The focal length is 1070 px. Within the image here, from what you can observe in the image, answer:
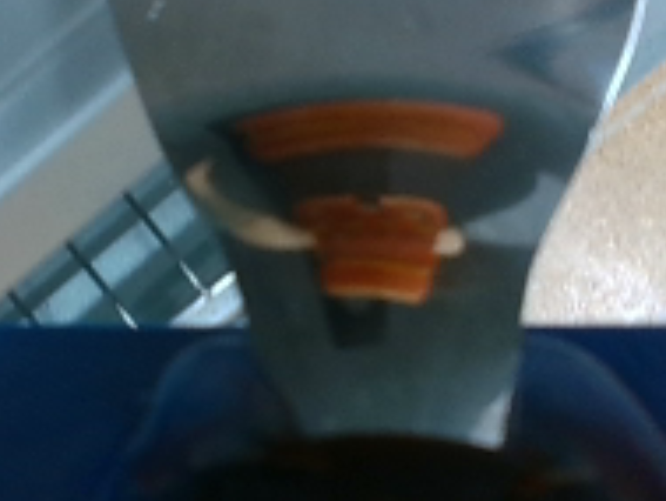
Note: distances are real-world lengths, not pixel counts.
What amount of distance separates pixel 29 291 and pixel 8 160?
11.8 centimetres

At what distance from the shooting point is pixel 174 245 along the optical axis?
25.1cm

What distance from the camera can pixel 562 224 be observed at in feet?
1.255

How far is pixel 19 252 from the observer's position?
0.153m

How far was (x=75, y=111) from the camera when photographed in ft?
0.458

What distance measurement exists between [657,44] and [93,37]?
8.62 inches

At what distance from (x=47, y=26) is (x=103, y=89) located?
11 millimetres

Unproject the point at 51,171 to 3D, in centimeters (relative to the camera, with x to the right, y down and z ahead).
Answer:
(-3.8, -1.1, 14.4)

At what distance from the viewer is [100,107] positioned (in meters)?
0.140

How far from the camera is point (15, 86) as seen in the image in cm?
13.7

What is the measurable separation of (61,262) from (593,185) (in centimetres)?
20.5

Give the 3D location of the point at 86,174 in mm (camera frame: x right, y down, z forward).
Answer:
(-35, -11, 149)

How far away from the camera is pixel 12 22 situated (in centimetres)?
13.6

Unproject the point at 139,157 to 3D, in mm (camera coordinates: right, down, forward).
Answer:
(-28, -13, 154)

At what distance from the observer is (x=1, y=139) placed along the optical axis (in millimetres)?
139

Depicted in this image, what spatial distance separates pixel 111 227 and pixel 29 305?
27mm

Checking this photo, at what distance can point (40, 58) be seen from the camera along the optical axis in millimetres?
137
